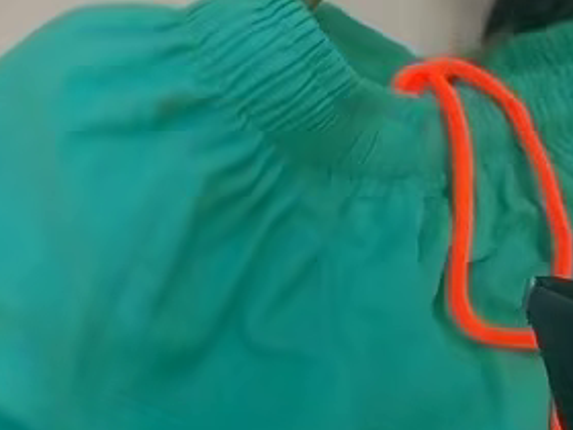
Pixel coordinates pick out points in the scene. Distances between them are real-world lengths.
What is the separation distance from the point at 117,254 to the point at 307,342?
0.203 ft

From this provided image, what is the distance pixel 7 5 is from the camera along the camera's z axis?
414mm

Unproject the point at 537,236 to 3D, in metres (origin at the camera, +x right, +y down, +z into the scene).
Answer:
(0.078, 0.007, 0.264)

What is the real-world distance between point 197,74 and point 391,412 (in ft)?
0.40

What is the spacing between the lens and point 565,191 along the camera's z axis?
0.27m

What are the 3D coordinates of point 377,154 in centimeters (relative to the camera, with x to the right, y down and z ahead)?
(2.8, -1.9, 26.5)

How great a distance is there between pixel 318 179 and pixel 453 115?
50mm

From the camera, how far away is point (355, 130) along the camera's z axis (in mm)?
264

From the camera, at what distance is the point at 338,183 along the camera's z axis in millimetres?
262

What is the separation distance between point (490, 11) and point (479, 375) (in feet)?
0.53

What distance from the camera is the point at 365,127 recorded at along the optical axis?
265mm

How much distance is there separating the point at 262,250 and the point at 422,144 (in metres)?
0.06

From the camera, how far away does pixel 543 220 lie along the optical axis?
266 mm

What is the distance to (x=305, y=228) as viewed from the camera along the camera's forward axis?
253mm

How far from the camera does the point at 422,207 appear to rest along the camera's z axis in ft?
0.85

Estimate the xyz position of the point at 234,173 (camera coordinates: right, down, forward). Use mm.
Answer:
(-17, -13, 254)

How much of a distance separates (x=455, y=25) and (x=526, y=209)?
4.76 inches

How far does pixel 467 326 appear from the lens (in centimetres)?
23.9
